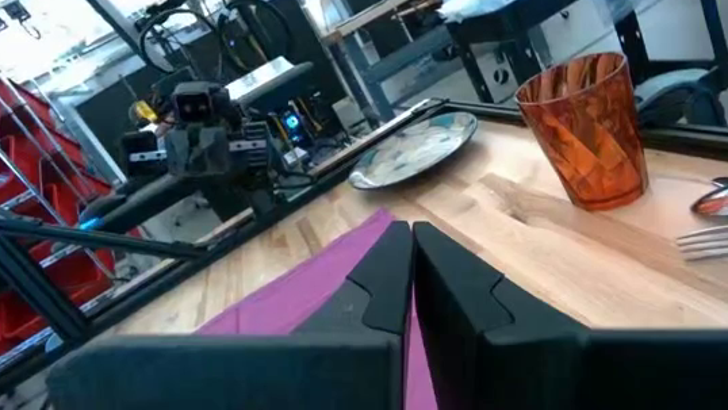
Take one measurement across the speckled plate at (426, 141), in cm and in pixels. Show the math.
True size: about 21.6 cm
Opposite edges: (349, 181), (475, 119)
Apparent size = sqrt((475 - 349)^2 + (181 - 119)^2) = 140 px
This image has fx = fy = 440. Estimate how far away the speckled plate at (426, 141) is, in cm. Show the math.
Distance = focal length * true size / apparent size = 440 * 21.6 / 140 = 67.9 cm
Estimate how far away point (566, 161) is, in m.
0.38
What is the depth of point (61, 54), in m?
2.81
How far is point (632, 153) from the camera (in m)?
0.36
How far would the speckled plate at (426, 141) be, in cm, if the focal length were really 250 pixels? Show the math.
Distance = focal length * true size / apparent size = 250 * 21.6 / 140 = 38.6 cm
